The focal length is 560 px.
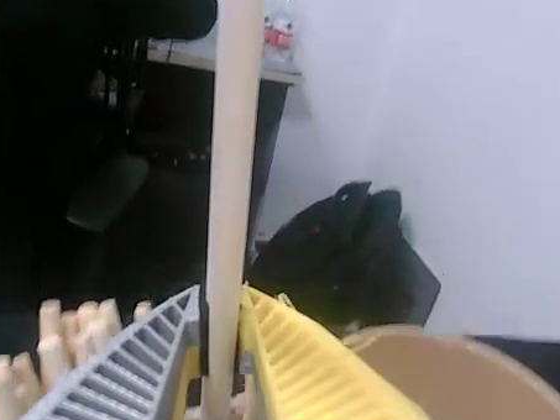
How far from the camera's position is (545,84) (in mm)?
490

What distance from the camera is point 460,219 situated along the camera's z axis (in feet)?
1.931

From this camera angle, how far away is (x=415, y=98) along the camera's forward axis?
690 mm

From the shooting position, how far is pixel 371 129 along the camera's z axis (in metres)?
0.798

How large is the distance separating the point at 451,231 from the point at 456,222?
0.038 ft

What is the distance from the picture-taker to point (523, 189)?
50.7cm

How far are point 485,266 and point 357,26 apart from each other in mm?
366

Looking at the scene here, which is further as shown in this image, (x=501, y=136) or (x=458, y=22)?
(x=458, y=22)

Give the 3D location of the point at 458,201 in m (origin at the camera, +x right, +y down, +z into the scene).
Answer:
(0.187, -0.008, 0.596)

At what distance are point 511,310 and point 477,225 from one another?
0.091 m

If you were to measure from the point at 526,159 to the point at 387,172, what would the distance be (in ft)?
0.813

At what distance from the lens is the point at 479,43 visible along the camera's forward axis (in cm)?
58.2

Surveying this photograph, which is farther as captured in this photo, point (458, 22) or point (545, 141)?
point (458, 22)

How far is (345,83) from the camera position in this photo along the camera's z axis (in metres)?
0.770

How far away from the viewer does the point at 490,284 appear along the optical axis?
0.539 metres

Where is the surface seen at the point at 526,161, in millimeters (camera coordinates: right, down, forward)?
(219, -44, 507)

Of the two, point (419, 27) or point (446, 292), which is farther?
point (419, 27)
